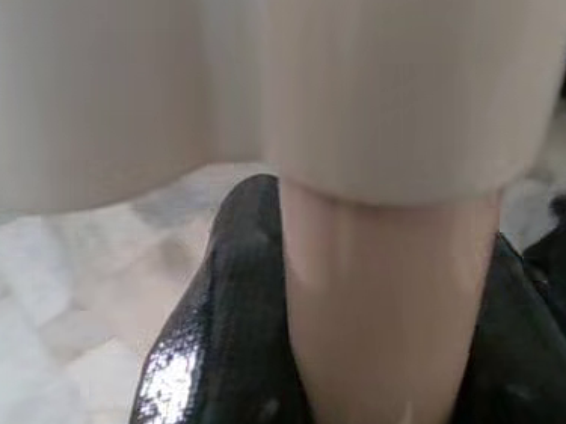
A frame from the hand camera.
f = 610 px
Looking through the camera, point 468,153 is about 72 mm away.
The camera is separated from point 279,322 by 67 mm.
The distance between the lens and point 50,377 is 1003 mm.
